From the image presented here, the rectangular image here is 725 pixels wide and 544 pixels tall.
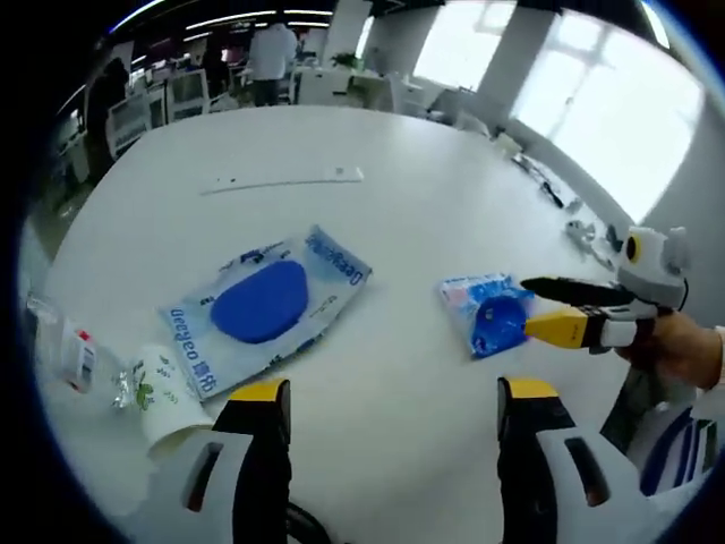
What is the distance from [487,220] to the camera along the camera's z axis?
1.471 ft

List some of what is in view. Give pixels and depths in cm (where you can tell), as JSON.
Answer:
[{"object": "tipped white paper cup", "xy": [170, 397]}, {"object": "smaller blue packet", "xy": [487, 312], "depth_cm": 27.2}, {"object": "small clear bottle", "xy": [68, 351]}, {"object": "long white strip", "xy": [283, 179], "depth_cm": 35.6}, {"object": "white table", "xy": [408, 215], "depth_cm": 37.5}]

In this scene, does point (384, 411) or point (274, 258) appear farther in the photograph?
point (274, 258)

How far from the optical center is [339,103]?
10.691 ft

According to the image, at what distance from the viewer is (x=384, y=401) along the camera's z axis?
19.7cm

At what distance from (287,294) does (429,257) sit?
0.194 metres

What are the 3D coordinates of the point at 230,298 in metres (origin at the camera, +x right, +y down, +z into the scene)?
(-0.155, 0.019, 0.202)

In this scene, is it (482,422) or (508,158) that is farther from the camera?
(508,158)

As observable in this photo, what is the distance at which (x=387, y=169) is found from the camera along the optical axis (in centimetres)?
46.5

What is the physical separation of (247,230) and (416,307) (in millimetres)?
235

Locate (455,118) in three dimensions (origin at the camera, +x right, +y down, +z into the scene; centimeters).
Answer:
(58.5, -135.2, 162.8)

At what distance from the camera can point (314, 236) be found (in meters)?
0.274

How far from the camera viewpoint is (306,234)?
0.278 metres

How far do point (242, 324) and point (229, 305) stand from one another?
1.06 inches

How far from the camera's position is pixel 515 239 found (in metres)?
0.438

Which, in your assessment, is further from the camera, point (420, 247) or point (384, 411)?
point (420, 247)

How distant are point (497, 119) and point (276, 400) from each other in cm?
263.0

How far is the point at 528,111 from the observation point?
169.5cm
